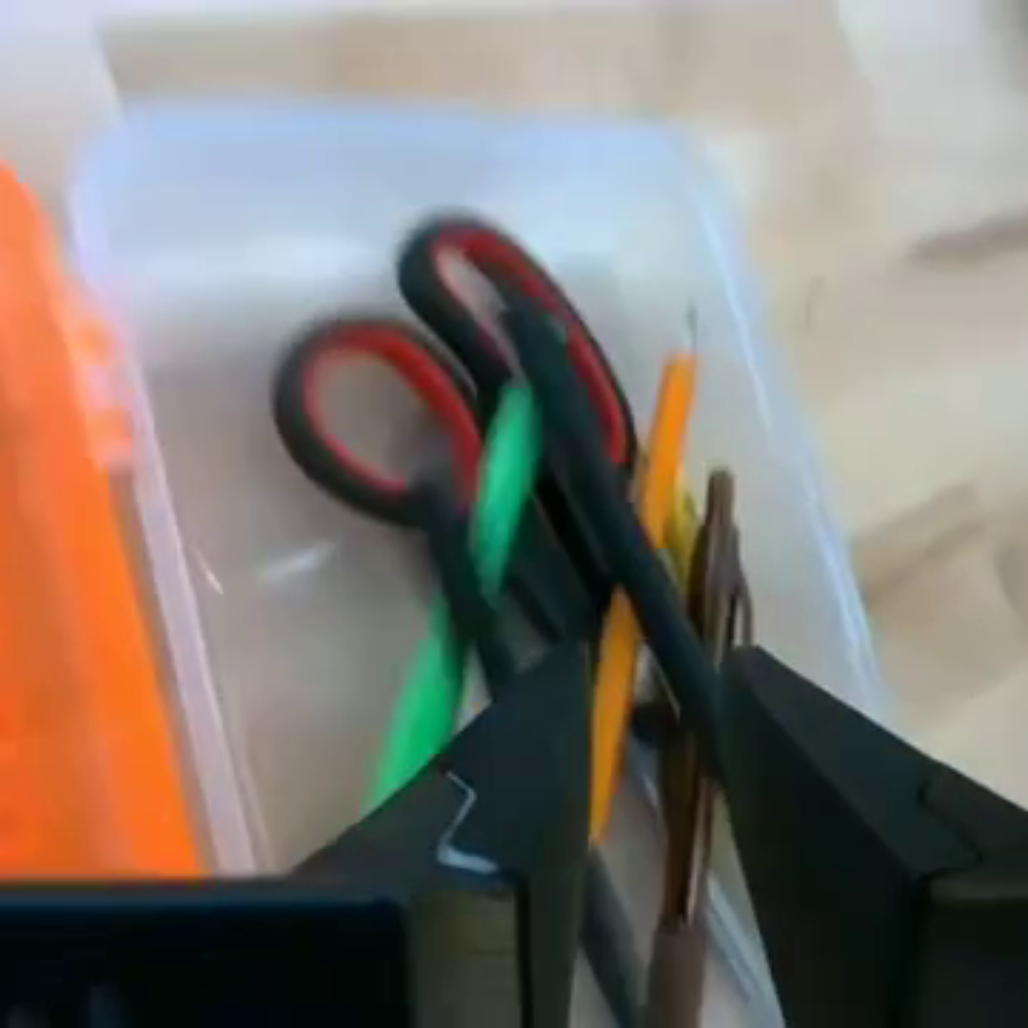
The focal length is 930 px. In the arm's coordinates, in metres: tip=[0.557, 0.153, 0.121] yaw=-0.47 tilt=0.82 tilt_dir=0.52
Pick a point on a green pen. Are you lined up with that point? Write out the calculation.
Green pen: pixel (429, 701)
Spot straight below the gripper: (353, 746)
Error right in the picture: about 0.009 m
Error up in the picture: about 0.008 m
Picture right, in the arm's axes = (cos(yaw), sin(yaw)) = (cos(-0.47), sin(-0.47)) = (0.892, -0.453)
Picture up, in the arm's axes = (-sin(yaw), cos(yaw)) = (0.453, 0.892)
Move = error right * picture right + error up * picture up = 0.009 * (0.892, -0.453) + 0.008 * (0.453, 0.892) = (0.012, 0.003) m
Target = tip + move = (0.557, 0.153) + (0.012, 0.003) = (0.569, 0.156) m
Distance to move = sqrt(0.012^2 + 0.003^2) = 0.012 m
Lined up (within 0.02 m)? 0.012 < 0.02, so yes
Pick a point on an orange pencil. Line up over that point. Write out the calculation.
Orange pencil: pixel (618, 643)
Spot straight below the gripper: (353, 746)
Error right in the picture: about 0.046 m
Error up in the picture: about 0.021 m
Picture right, in the arm's axes = (cos(yaw), sin(yaw)) = (cos(-0.47), sin(-0.47)) = (0.892, -0.453)
Picture up, in the arm's axes = (-sin(yaw), cos(yaw)) = (0.453, 0.892)
Move = error right * picture right + error up * picture up = 0.046 * (0.892, -0.453) + 0.021 * (0.453, 0.892) = (0.051, -0.002) m
Target = tip + move = (0.557, 0.153) + (0.051, -0.002) = (0.608, 0.151) m
Distance to move = sqrt(0.051^2 + (-0.002)^2) = 0.051 m
Lined up before the move (within 0.02 m)? 0.051 >= 0.02, so no
